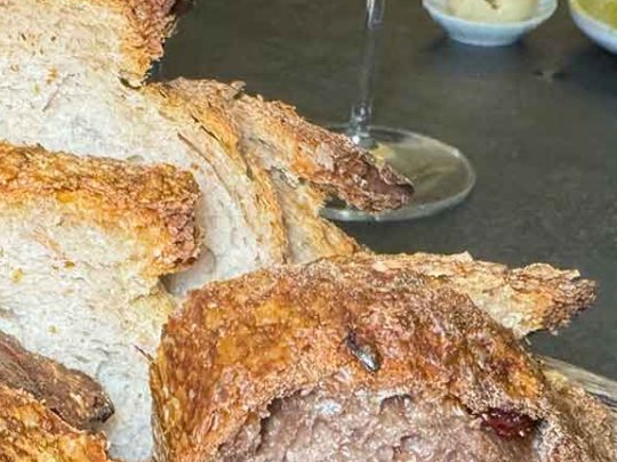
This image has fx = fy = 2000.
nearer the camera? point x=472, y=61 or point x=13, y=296 Point x=13, y=296
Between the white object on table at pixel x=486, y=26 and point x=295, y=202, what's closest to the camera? Point x=295, y=202
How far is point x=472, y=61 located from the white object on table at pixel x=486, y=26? About 0.019 meters
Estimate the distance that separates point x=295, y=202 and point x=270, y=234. About 0.023 meters
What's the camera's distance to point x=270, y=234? About 0.540 meters
